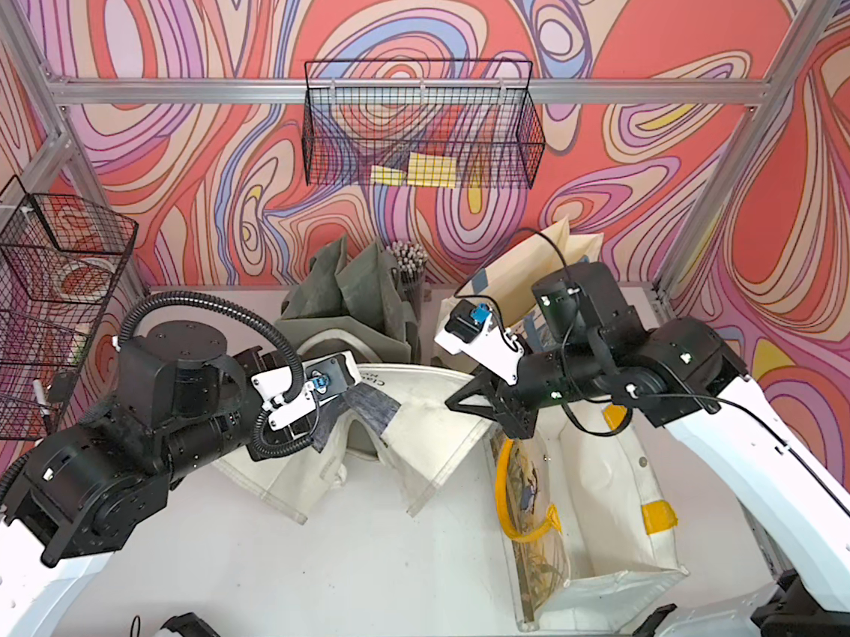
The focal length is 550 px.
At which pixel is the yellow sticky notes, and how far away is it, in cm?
(426, 169), 93.7 cm
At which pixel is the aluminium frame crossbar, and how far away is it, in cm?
(313, 94), 89.6 cm
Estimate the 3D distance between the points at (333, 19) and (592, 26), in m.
0.41
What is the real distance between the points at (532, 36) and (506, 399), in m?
0.65
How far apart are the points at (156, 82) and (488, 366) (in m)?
0.76
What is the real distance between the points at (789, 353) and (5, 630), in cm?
107.3
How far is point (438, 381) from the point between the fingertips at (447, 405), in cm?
3.4
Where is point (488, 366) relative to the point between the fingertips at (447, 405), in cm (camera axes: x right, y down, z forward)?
2.9, -4.9, -8.9
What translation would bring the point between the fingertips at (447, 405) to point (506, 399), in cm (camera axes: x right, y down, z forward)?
4.6, -1.7, -9.6
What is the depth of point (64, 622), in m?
0.35
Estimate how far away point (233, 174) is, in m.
1.06
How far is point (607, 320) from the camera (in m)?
0.48
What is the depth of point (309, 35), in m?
0.87
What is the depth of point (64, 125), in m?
0.93
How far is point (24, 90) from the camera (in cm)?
87.6
